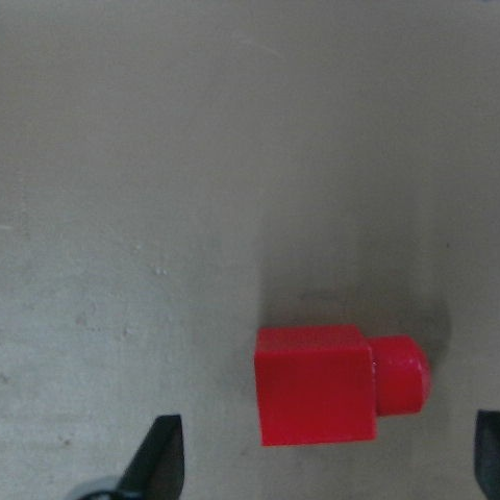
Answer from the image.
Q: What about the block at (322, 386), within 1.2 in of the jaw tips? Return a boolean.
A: true
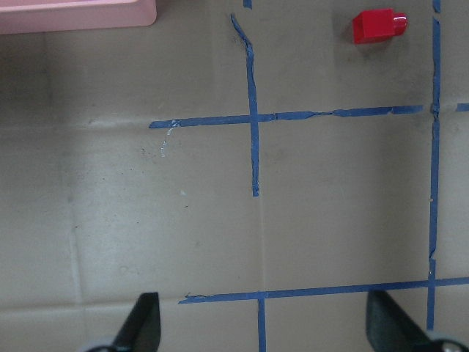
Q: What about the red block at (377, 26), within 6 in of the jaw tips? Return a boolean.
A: false
